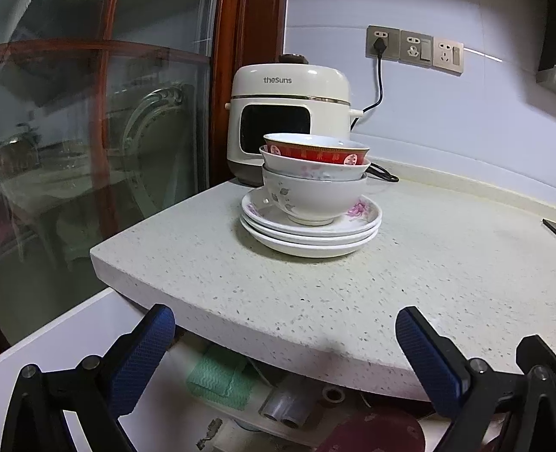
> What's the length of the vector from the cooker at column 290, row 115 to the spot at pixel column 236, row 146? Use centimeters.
They're about 10.9 centimeters apart.
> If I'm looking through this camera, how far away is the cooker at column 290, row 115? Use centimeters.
I'd estimate 37.0 centimeters.
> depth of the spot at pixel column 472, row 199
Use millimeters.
Somewhere near 513 millimeters.
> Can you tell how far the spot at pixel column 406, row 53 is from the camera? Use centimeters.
It's 49.4 centimeters away.
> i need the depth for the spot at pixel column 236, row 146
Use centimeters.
About 42.8 centimeters.
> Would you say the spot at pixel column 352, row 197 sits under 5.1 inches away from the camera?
no
